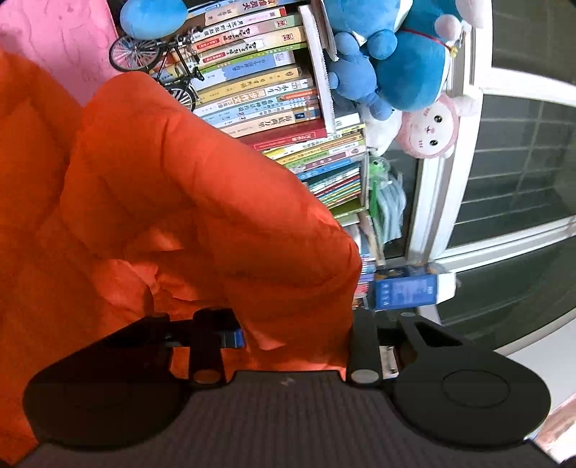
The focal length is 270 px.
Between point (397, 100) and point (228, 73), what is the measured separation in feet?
0.82

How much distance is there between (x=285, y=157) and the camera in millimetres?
459

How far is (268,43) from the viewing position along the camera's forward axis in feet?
0.93

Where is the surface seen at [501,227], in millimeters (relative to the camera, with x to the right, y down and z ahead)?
(988, -27, 946)

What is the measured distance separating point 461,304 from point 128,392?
1.63 meters

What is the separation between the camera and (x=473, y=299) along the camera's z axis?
120.6cm

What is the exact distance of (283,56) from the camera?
312mm

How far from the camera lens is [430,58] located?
274 millimetres

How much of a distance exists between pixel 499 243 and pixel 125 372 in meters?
1.23

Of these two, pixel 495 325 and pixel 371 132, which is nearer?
pixel 371 132

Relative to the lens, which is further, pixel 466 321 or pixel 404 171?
pixel 466 321

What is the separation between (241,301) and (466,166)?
732mm

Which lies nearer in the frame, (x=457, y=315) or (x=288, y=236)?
(x=288, y=236)

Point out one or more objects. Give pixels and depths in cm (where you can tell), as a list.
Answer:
- small model bicycle (166, 61): 27.1 cm
- orange garment (173, 187)
- pink plush toy (432, 126): 43.4 cm

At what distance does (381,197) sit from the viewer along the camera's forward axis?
576 mm

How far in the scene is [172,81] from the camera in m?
0.29

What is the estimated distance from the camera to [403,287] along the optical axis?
724mm

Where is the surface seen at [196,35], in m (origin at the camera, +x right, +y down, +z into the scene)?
(-0.113, -0.248, 0.256)
